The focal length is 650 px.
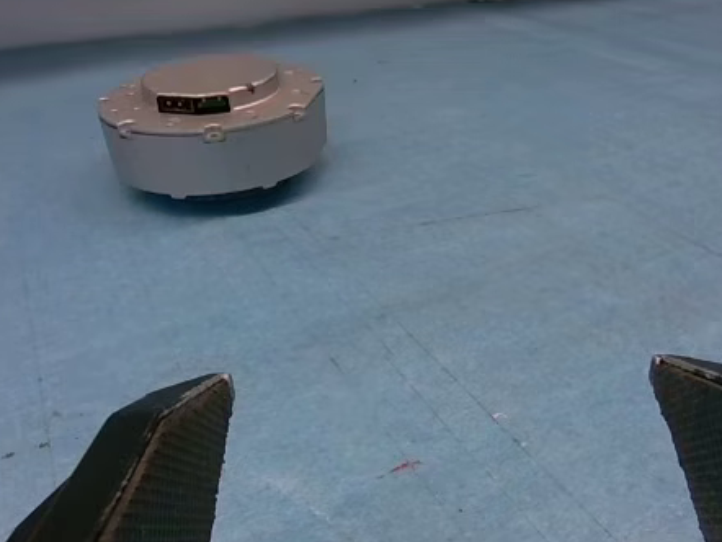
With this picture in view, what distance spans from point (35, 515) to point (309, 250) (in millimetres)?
174

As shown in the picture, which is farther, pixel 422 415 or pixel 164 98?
pixel 164 98

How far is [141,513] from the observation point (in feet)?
0.230

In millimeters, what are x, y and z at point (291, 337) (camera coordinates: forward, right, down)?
(197, -21, 20)

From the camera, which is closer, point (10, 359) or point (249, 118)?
point (10, 359)

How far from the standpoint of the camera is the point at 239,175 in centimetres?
25.8

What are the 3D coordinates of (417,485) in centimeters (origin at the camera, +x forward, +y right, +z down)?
(15.0, 1.3, 5.1)

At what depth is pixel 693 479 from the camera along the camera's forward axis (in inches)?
3.58

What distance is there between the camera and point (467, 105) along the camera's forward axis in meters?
0.368

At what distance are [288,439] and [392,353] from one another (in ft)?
0.141

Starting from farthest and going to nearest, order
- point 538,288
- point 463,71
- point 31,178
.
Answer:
point 463,71 → point 31,178 → point 538,288

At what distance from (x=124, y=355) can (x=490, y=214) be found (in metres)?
0.147

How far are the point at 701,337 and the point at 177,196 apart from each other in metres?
0.196

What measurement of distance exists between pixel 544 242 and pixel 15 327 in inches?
7.21

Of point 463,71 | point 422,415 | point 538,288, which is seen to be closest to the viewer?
point 422,415

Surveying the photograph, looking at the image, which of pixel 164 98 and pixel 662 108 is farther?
pixel 662 108

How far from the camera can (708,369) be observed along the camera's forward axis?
0.088 metres

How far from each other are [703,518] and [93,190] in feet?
0.872

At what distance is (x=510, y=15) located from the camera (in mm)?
550

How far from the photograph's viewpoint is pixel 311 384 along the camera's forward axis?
0.589 ft

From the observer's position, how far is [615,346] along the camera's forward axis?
0.622ft

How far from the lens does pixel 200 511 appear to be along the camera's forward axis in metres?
0.088

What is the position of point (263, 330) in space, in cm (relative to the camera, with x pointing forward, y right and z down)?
(20.1, -3.0, 1.9)
